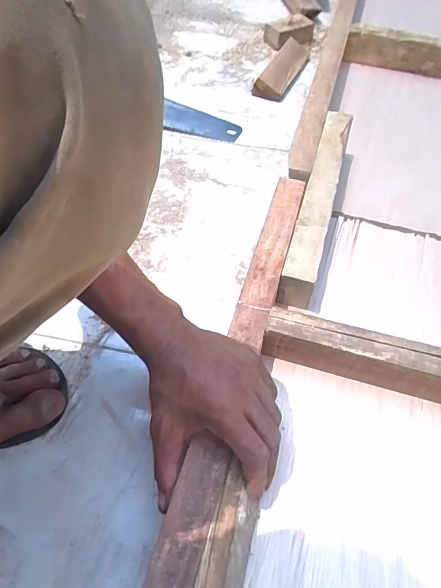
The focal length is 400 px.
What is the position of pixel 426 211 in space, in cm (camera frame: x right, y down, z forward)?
(28.4, -11.4, 54.9)

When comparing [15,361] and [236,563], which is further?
[15,361]

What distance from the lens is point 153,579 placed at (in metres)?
0.28

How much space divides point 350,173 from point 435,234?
0.16 m

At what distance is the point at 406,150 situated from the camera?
0.65 meters

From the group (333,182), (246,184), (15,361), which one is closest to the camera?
(15,361)

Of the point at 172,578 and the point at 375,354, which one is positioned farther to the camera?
the point at 375,354

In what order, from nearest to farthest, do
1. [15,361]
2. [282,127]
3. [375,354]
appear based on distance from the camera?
[375,354] → [15,361] → [282,127]

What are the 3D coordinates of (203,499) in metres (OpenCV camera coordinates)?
(-0.013, 0.157, 0.304)

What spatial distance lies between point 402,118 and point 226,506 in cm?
70.1

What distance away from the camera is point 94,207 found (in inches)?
4.61

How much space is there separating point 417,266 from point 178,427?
1.191ft

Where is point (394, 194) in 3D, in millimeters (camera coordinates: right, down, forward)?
(254, -146, 579)

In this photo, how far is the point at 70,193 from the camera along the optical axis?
0.10 m

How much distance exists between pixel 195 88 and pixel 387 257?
0.53 meters

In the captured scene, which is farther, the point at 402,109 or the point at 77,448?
the point at 402,109

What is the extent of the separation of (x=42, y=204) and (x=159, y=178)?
0.55 metres

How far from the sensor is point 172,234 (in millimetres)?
557

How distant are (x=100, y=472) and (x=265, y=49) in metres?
0.90

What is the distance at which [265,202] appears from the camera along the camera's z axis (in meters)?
0.59

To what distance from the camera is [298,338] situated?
0.38 meters

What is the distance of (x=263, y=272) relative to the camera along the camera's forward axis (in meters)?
0.43

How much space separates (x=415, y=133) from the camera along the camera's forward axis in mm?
673
